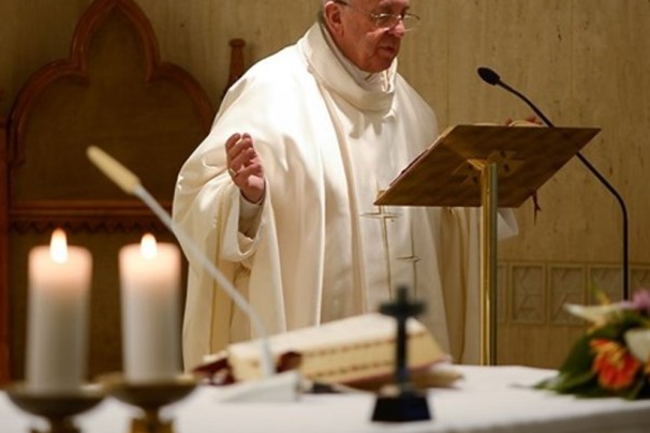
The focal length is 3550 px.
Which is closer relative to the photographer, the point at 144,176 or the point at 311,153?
the point at 311,153

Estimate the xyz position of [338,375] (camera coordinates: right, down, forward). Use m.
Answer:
(0.03, 0.32, 7.15)

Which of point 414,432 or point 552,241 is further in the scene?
point 552,241

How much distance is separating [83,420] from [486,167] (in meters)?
5.33

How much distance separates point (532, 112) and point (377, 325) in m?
9.72

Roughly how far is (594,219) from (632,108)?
1.81ft

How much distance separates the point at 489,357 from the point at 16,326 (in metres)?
5.17

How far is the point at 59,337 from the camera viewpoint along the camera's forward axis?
517 centimetres

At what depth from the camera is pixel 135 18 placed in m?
16.6

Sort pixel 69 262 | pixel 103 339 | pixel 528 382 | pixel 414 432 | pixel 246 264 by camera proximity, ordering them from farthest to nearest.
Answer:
pixel 103 339
pixel 246 264
pixel 528 382
pixel 414 432
pixel 69 262

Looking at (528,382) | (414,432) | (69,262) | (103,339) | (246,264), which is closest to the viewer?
(69,262)

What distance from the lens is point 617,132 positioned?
16.8 meters

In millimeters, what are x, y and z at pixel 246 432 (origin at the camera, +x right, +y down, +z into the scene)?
(-133, 364, 5977)

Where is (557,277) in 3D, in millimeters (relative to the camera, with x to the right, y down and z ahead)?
(1111, 290, 16974)

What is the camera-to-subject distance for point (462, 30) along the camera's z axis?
669 inches

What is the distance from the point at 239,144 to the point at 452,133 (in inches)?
48.5

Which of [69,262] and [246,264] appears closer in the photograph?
[69,262]

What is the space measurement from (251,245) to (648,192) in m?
4.29

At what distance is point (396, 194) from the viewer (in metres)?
11.5

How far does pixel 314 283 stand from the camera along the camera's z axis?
13.2m

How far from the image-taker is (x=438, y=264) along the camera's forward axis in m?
13.9

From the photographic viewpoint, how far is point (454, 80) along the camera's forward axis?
17.0m

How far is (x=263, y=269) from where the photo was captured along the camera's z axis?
13.1 m
